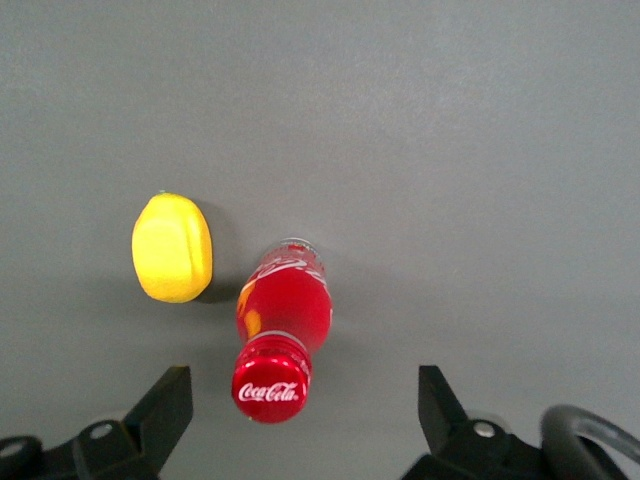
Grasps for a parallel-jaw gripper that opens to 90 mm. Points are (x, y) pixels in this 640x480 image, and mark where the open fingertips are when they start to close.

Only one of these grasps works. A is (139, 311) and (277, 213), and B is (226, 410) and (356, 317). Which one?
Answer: B

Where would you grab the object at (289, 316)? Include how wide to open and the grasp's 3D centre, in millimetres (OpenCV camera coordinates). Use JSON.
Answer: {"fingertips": [[207, 333], [347, 331]], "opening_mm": 53, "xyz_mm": [-18, 35, 147]}

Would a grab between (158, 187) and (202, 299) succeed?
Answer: Yes

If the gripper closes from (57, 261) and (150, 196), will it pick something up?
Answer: No

